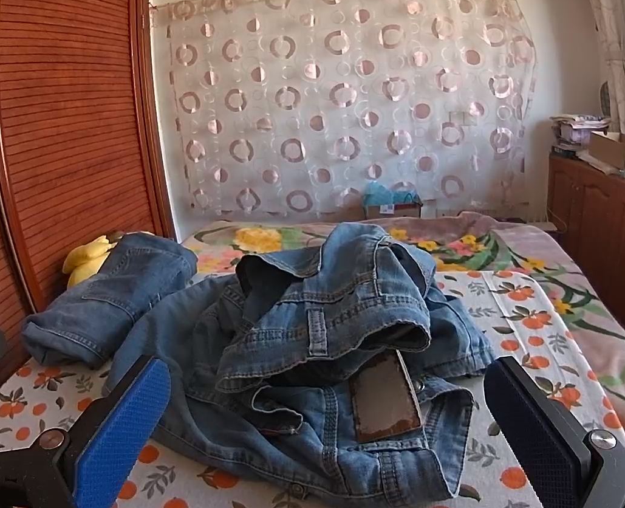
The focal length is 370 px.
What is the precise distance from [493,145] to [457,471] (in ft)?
7.004

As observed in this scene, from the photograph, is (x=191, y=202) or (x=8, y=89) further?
(x=191, y=202)

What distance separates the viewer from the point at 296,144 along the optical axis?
220.6 cm

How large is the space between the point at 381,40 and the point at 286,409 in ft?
7.160

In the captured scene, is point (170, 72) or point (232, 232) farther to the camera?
point (170, 72)

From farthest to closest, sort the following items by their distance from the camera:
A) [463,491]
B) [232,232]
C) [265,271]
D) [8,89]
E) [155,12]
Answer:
[155,12]
[232,232]
[8,89]
[265,271]
[463,491]

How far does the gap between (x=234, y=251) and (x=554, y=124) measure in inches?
74.71

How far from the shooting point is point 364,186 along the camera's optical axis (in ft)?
7.240

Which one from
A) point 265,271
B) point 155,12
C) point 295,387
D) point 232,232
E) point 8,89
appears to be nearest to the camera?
point 295,387

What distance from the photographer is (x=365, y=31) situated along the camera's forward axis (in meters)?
1.918

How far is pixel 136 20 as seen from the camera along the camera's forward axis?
1.229 m

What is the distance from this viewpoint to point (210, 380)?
0.850 ft

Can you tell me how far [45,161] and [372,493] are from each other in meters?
1.152

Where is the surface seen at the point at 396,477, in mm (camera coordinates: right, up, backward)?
(40, -108, -161)

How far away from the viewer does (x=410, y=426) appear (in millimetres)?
209

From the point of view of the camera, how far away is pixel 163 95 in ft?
7.134

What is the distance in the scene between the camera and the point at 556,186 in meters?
1.836

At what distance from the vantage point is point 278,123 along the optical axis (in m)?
2.183

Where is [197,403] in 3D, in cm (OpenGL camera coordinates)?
(-7.9, -10.1, -24.0)

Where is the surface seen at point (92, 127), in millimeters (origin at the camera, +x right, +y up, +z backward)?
(-736, 426, -1093)

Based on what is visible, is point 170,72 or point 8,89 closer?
point 8,89

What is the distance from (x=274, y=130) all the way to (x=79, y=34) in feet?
4.494

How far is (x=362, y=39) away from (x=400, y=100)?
1.377ft
